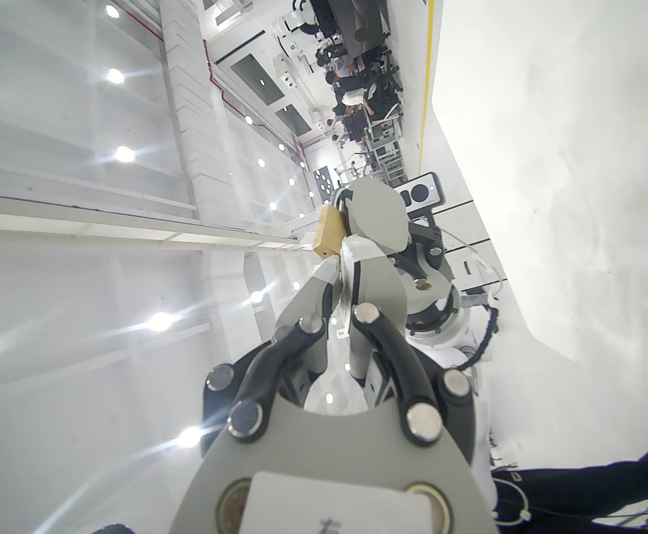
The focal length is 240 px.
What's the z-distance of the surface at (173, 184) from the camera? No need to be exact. ~3.9 m
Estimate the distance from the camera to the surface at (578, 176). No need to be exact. ~0.2 m
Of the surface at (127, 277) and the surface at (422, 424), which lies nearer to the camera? The surface at (422, 424)
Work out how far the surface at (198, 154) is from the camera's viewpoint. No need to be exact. ~4.1 m
